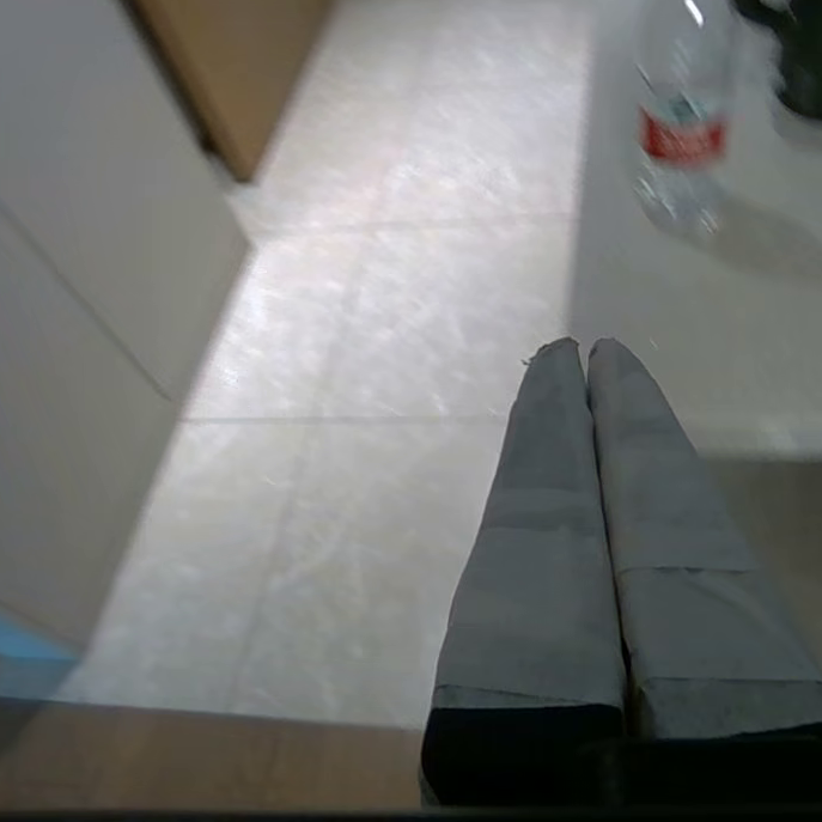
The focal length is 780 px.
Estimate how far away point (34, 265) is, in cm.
129.4
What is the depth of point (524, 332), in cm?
169.5
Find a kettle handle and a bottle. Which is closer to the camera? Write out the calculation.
Kettle handle: at (757, 11), depth ≈ 59.4 cm
Bottle: at (688, 13), depth ≈ 48.3 cm
Comparison: 48.3 < 59.4
Closer: bottle
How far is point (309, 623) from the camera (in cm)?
137.7
